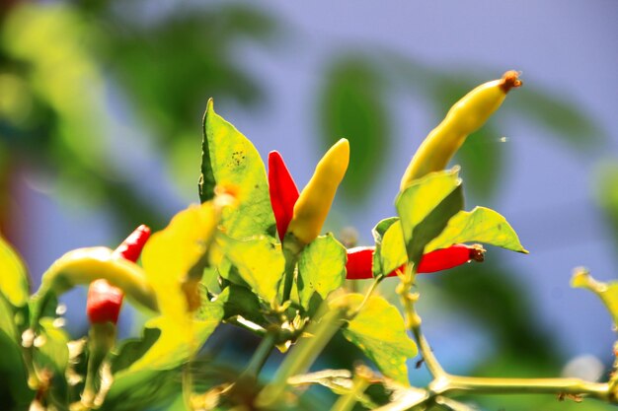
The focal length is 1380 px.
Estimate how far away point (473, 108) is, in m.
0.428
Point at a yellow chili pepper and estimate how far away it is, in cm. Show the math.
Position in the image: (458, 126)
Edge pixels: (401, 189), (514, 71)
Span in the image = sqrt((514 - 401)^2 + (189 - 71)^2) = 163 px
True span: about 5.1 cm
Depth = focal length * true span / span in the image = 1380 * 5.1 / 163 = 43.2 cm
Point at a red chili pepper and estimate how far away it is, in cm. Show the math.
Position in the image: (425, 263)
Edge pixels: (346, 265), (484, 254)
Span in the image = sqrt((484 - 346)^2 + (265 - 254)^2) = 138 px
True span: about 4.5 cm
Depth = focal length * true span / span in the image = 1380 * 4.5 / 138 = 45.0 cm
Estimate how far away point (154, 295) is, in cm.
35.9
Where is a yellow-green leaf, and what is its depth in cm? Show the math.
Position in the image: (169, 289)
Edge pixels: (169, 368), (189, 208)
Span in the image = sqrt((189 - 169)^2 + (368 - 208)^2) = 161 px
True span: about 4.2 cm
Depth = focal length * true span / span in the image = 1380 * 4.2 / 161 = 36.0 cm
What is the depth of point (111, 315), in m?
0.414
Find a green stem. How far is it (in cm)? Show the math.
Position in the image: (526, 387)
Edge pixels: (443, 385), (609, 391)
Span in the image = sqrt((609 - 443)^2 + (391 - 385)^2) = 166 px
True span: about 4.9 cm
Depth = focal length * true span / span in the image = 1380 * 4.9 / 166 = 40.7 cm
